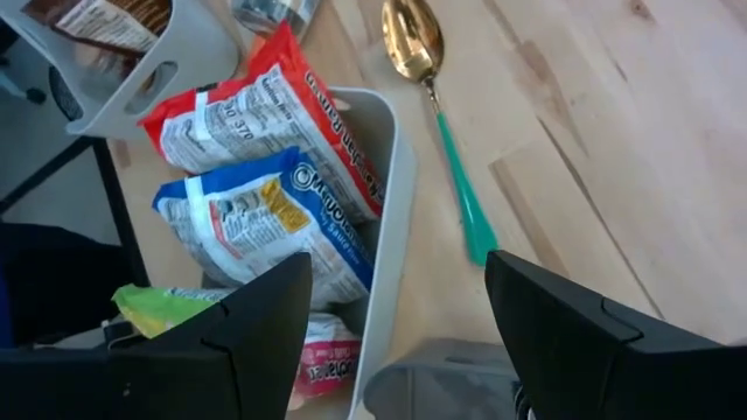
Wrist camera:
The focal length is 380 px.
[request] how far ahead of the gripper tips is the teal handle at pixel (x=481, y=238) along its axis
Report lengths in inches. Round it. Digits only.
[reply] 6
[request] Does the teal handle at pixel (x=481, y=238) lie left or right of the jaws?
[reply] right
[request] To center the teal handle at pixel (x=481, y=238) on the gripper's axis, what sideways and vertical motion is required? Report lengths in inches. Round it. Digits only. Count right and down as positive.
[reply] (3, 2)
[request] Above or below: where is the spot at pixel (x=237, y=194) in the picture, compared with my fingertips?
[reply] above
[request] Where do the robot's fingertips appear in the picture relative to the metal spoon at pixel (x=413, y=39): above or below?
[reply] below
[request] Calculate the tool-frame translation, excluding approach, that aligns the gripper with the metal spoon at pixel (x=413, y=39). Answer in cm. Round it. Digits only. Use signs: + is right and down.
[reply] (2, -7)
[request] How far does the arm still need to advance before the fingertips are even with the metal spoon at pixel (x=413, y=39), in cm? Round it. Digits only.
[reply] 19
